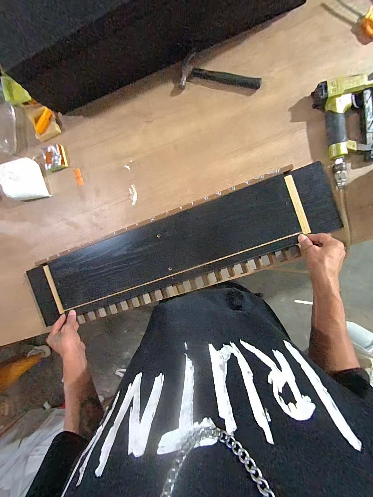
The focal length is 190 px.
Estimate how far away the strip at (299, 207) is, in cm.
46.4
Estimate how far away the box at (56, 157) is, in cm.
55.9
